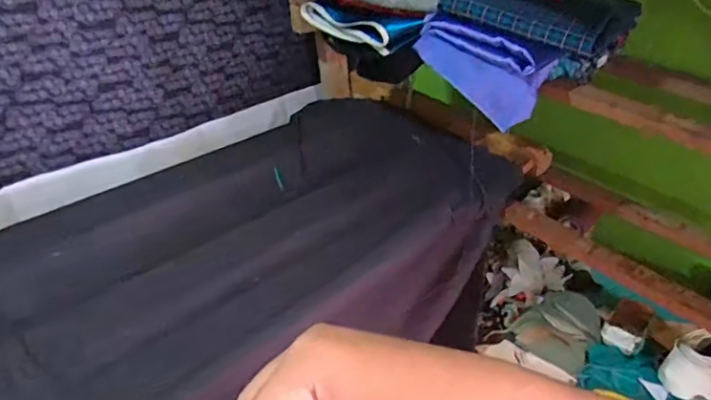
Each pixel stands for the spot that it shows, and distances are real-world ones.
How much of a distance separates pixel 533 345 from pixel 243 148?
0.666m

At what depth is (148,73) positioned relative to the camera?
1.104 m

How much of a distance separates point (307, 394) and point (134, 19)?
3.305 ft

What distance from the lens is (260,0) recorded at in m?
1.201

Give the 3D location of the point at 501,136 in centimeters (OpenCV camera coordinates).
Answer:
(28.7, -12.3, 103.1)

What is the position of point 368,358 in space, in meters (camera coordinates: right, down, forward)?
(0.006, 0.066, 0.231)

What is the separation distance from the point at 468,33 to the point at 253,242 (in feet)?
1.441

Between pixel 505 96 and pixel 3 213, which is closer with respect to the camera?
pixel 505 96

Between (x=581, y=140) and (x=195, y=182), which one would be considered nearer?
(x=195, y=182)

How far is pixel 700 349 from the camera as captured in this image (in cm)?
81.7

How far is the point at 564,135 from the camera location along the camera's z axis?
4.785 feet

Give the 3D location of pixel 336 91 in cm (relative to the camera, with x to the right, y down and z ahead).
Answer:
(-4.4, -26.8, 133.0)

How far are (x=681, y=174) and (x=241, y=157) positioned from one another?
3.040ft

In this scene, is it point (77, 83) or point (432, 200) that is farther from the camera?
point (77, 83)

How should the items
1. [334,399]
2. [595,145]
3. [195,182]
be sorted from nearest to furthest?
[334,399] → [195,182] → [595,145]

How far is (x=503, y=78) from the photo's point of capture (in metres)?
0.709

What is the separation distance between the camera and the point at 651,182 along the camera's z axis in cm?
121.9

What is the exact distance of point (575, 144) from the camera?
1426mm

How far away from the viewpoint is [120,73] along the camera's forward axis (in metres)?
1.080

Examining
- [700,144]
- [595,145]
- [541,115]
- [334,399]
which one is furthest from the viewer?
[541,115]

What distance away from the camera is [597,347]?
883 millimetres

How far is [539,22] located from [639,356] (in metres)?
0.562

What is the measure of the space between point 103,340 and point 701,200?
112.2cm
